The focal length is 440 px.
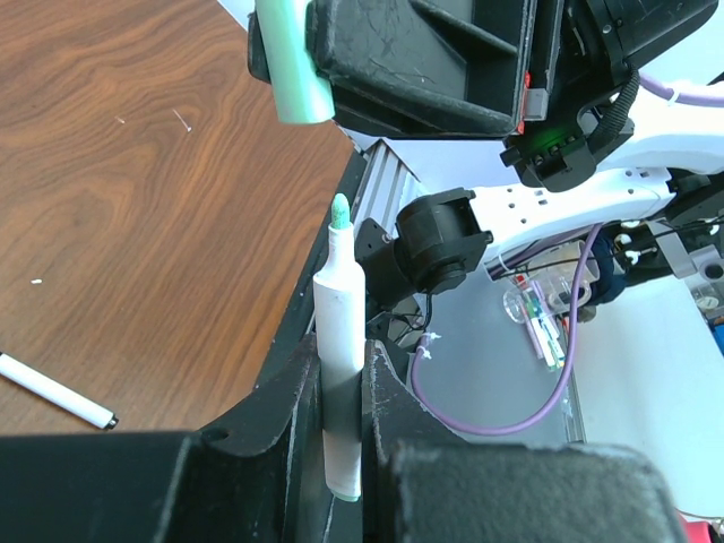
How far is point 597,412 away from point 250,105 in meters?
2.348

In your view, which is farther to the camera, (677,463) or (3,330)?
(677,463)

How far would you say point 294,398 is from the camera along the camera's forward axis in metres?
0.095

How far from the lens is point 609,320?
2.522m

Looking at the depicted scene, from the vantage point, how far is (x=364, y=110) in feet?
0.401

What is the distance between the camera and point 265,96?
536mm

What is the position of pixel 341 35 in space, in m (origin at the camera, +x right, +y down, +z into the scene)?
(-0.005, -0.046, 0.085)

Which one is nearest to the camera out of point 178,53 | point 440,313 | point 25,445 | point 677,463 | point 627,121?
point 25,445

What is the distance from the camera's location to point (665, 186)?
412 mm

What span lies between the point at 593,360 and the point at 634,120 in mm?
2443

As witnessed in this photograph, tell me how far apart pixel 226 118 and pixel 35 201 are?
8.87 inches

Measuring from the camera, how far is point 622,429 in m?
2.128

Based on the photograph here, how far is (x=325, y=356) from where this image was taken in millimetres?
117

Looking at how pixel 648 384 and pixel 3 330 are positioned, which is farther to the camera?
pixel 648 384

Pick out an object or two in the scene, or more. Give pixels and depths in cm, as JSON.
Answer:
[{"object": "cap", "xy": [292, 62], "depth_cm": 8.6}, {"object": "black-tipped white pen", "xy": [58, 391], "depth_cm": 24.7}]

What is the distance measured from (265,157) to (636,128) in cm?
35.3

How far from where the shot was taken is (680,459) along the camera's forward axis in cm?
193.0

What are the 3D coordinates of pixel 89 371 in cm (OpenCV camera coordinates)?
(-17.2, 6.0, 26.9)
